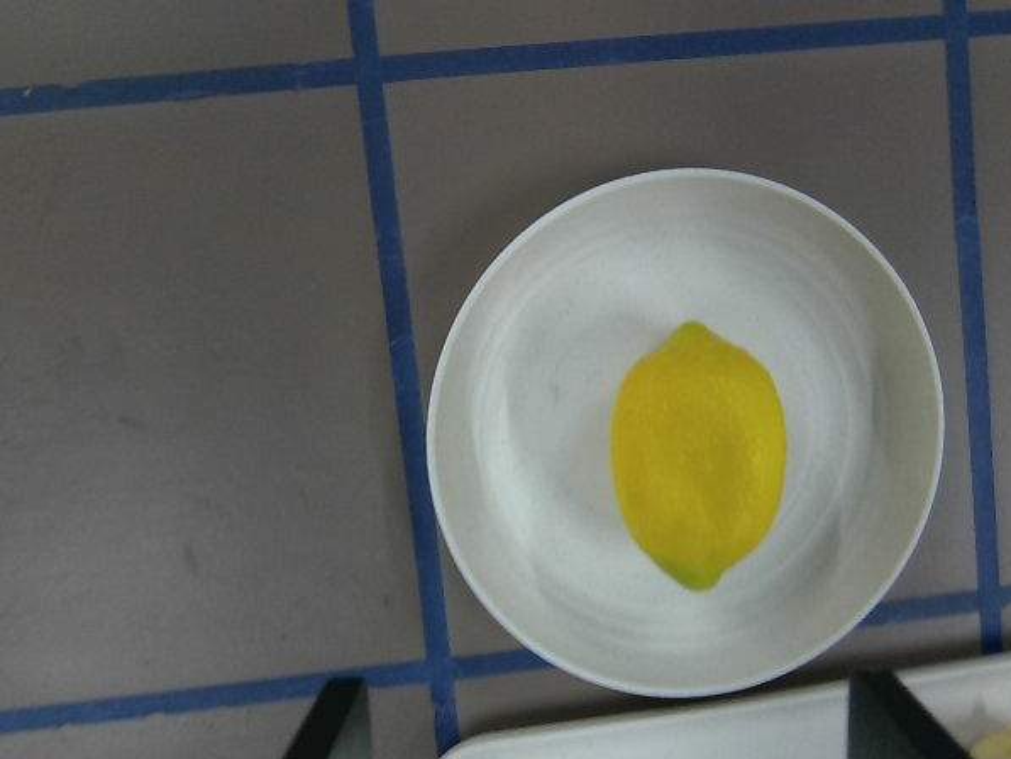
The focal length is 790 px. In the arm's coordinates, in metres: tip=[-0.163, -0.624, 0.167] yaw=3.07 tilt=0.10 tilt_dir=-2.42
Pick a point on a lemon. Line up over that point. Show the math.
Lemon: pixel (698, 439)
Going straight down, the gripper lands at: (548, 535)
Offset right in the picture ≈ 0.047 m
Offset up in the picture ≈ 0.041 m
Picture right, in the arm's axes = (cos(yaw), sin(yaw)) = (cos(3.07), sin(3.07)) = (-0.997, 0.072)
Picture up, in the arm's axes = (-sin(yaw), cos(yaw)) = (-0.072, -0.997)
Move = offset right × picture right + offset up × picture up = 0.047 × (-0.997, 0.072) + 0.041 × (-0.072, -0.997) = (-0.050, -0.037) m
New position = tip + move = (-0.163, -0.624) + (-0.050, -0.037) = (-0.213, -0.661) m
Length of the move = √((-0.050)² + (-0.037)²) = 0.062 m
Lined up to begin with (within 0.02 m)? 0.062 ≥ 0.02, so no
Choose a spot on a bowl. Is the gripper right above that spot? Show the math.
Bowl: pixel (649, 253)
Going straight down, the gripper lands at: (548, 535)
Offset right in the picture ≈ 0.042 m
Offset up in the picture ≈ 0.111 m
Picture right, in the arm's axes = (cos(yaw), sin(yaw)) = (cos(3.07), sin(3.07)) = (-0.997, 0.072)
Picture up, in the arm's axes = (-sin(yaw), cos(yaw)) = (-0.072, -0.997)
Move = offset right × picture right + offset up × picture up = 0.042 × (-0.997, 0.072) + 0.111 × (-0.072, -0.997) = (-0.050, -0.108) m
New position = tip + move = (-0.163, -0.624) + (-0.050, -0.108) = (-0.213, -0.732) m
Length of the move = √((-0.050)² + (-0.108)²) = 0.119 m
Lined up (within 0.02 m)? 0.119 ≥ 0.02, so no
